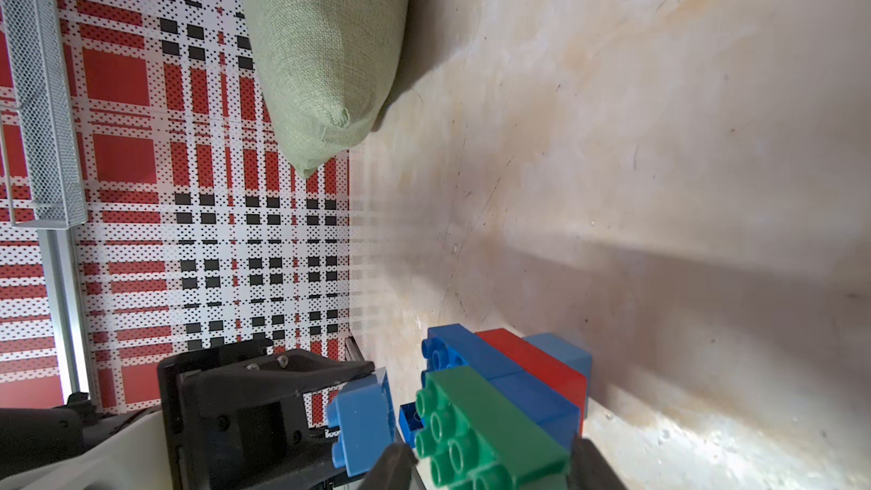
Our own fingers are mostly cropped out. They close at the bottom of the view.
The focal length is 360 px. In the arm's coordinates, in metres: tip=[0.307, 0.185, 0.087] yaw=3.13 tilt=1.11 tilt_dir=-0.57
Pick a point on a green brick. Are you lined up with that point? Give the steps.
Green brick: pixel (501, 460)
Where the gripper would land if it went straight down: (486, 470)
Error right in the image ≈ 0.008 m
Error up in the image ≈ 0.006 m
Image right, in the arm's axes = (cos(yaw), sin(yaw)) = (cos(3.13), sin(3.13)) = (-1.000, 0.012)
Image up, in the arm's axes = (-sin(yaw), cos(yaw)) = (-0.012, -1.000)
Move = error right × image right + error up × image up = 0.008 × (-1.000, 0.012) + 0.006 × (-0.012, -1.000) = (-0.008, -0.006) m
Goal = tip + move = (0.307, 0.185) + (-0.008, -0.006) = (0.299, 0.179) m
Distance to move = √((-0.008)² + (-0.006)²) = 0.010 m
Lined up (within 0.02 m)? 0.010 < 0.02, so yes
